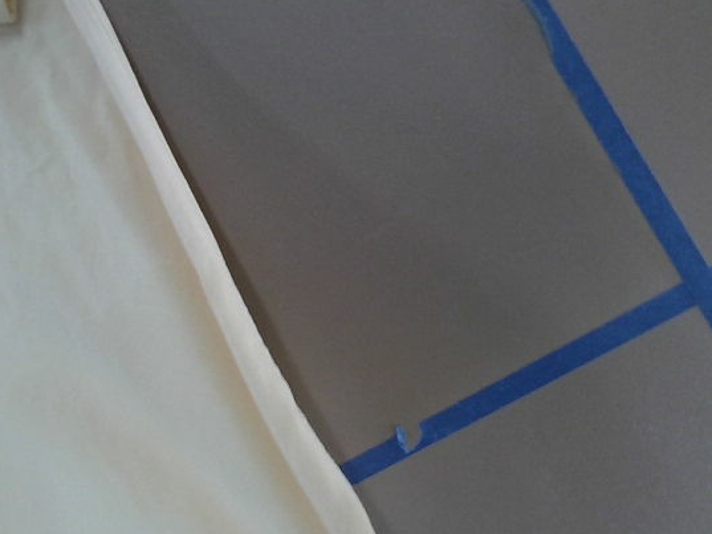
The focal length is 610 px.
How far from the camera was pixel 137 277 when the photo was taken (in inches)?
10.18

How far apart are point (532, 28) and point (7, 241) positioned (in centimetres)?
23.5

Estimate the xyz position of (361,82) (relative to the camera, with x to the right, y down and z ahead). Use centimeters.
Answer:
(0.2, -7.3, 24.5)

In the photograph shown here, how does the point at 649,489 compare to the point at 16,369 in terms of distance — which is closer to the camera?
the point at 649,489

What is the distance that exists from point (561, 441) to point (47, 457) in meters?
0.220

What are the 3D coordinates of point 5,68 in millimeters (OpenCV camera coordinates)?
(-152, -87, 263)

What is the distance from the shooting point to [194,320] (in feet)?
0.843

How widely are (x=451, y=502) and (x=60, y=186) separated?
0.211m

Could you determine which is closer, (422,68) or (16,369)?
(422,68)

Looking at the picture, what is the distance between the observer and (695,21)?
8.98 inches

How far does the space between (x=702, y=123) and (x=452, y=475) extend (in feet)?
0.531

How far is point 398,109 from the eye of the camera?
244 millimetres

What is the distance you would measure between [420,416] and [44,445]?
167mm

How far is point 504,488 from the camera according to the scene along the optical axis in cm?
24.2

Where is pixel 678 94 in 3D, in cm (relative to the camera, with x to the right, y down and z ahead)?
(11.8, -6.3, 23.0)

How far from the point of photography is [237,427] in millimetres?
255

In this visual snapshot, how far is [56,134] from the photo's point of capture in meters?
0.262

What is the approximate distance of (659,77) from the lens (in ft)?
0.756

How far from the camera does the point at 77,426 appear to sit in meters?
0.264
